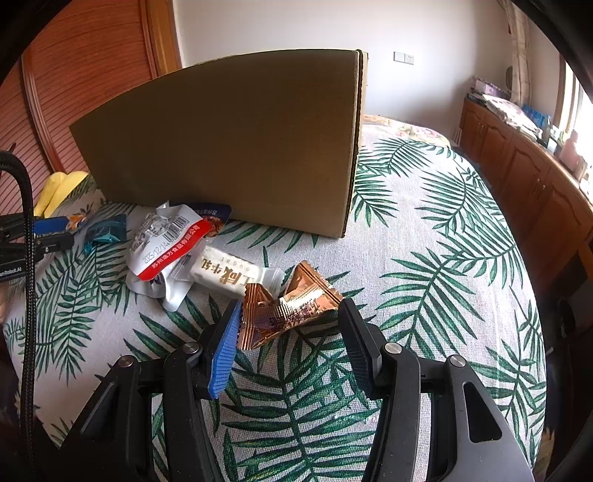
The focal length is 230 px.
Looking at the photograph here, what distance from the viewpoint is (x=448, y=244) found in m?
0.148

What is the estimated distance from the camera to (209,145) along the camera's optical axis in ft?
0.409

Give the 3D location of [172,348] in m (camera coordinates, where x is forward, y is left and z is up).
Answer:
(0.111, 0.069, -0.060)

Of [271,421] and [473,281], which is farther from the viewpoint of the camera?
[473,281]

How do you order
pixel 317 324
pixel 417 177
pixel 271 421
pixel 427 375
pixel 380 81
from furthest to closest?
pixel 380 81 > pixel 417 177 > pixel 317 324 > pixel 271 421 > pixel 427 375

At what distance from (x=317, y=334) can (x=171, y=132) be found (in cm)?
15.3

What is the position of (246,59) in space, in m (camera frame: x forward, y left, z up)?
(0.078, 0.020, 0.086)

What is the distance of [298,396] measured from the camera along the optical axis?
0.094 meters

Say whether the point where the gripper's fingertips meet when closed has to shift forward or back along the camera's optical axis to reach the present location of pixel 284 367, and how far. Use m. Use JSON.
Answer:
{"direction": "back", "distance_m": 0.024}

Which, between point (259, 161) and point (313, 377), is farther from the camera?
point (259, 161)

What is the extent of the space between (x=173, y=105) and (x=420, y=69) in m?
1.984

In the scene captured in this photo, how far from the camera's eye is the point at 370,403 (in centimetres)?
8.7

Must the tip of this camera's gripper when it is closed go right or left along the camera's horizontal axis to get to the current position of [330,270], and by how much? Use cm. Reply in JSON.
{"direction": "right", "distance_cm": 2.4}

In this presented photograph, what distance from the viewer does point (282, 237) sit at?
16.4cm

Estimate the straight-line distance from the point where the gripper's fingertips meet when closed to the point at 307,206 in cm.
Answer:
6.3

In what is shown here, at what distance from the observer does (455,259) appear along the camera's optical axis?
0.455 ft

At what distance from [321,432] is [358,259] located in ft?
0.352

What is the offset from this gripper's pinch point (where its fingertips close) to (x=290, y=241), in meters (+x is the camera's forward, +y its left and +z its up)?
(0.032, 0.001, 0.039)

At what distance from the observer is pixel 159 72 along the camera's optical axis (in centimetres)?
79.0

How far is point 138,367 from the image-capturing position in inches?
2.38

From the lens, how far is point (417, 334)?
0.108 meters

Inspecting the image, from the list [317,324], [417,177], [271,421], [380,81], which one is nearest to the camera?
[271,421]

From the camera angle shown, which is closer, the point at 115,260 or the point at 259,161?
the point at 259,161

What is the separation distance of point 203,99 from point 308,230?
0.109m

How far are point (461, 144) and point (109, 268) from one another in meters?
2.165

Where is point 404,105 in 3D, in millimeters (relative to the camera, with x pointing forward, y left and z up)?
(1451, -941, 1155)

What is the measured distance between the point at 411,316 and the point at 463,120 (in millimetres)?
2085
